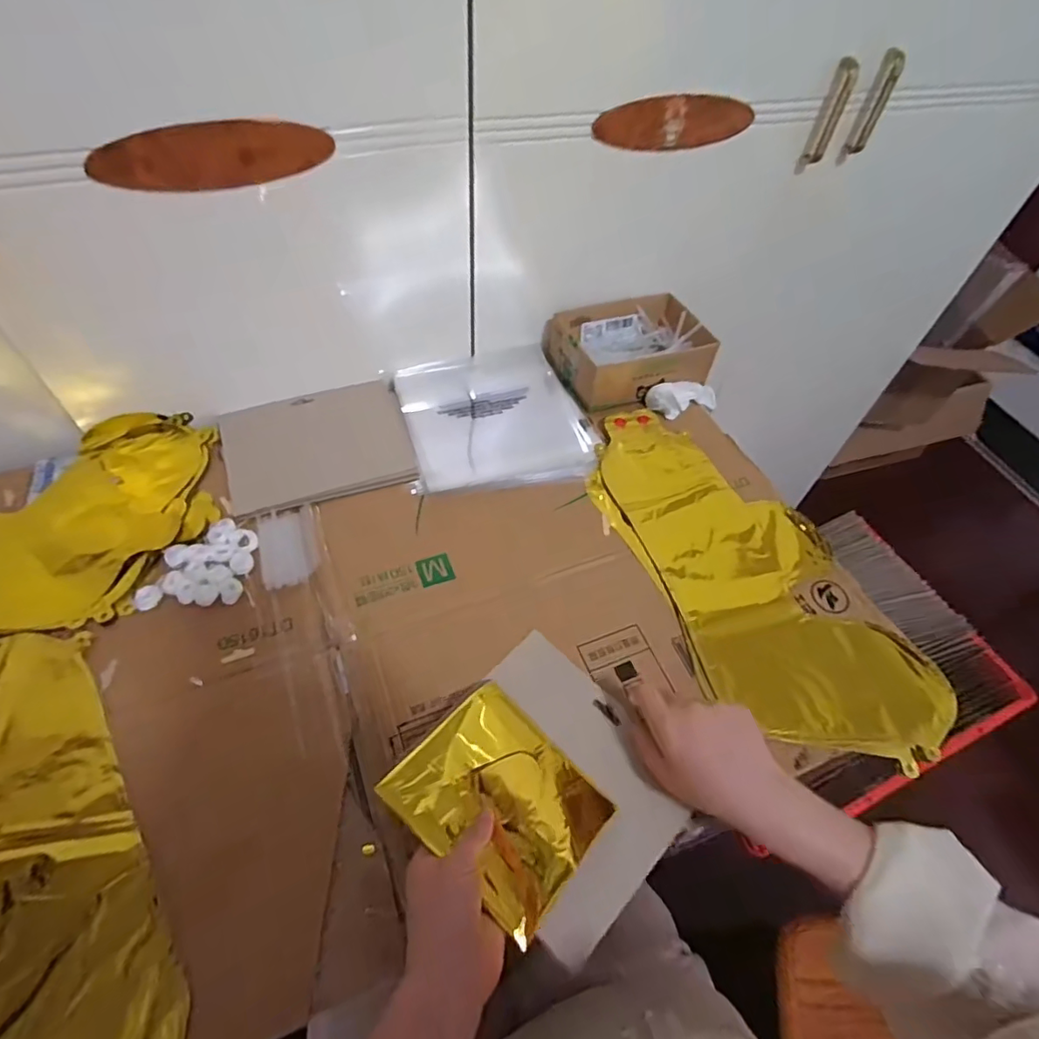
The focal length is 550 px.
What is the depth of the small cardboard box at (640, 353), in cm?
73.7
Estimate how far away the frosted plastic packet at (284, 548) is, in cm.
54.9
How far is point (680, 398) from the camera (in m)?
0.70
